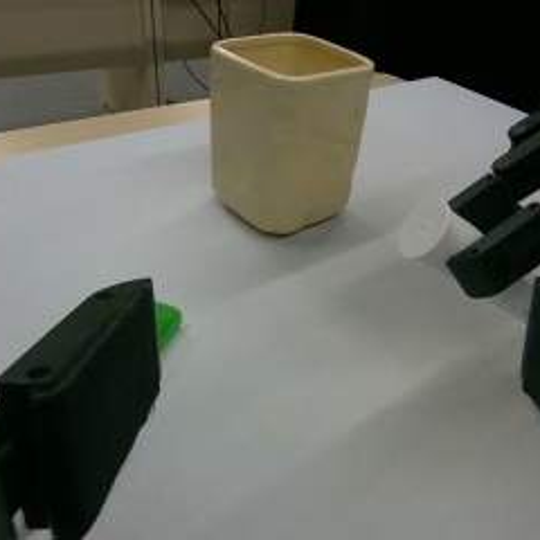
Could you tell me whether the cup at (289,79) would fit into a gap 0.22 m wide?
Answer: yes
Compute the real length of the cup at (289,79). Tell me briefly.
Answer: 0.140 m, roughly.
